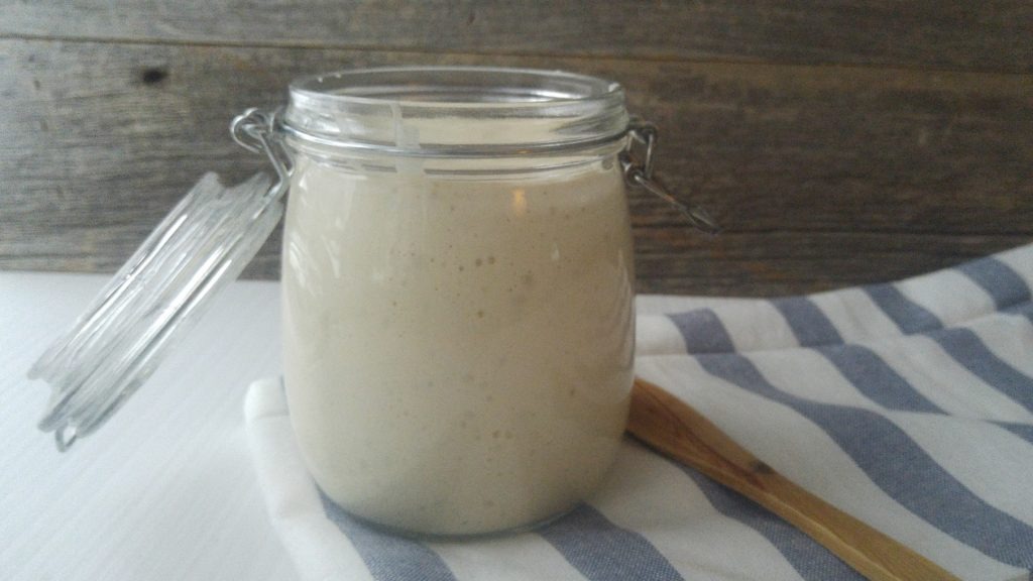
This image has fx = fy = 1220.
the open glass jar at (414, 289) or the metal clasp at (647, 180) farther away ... the metal clasp
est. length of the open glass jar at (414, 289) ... 7.7 in
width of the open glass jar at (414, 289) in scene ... 5.2 in
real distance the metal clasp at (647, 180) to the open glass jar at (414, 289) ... 3.7 in
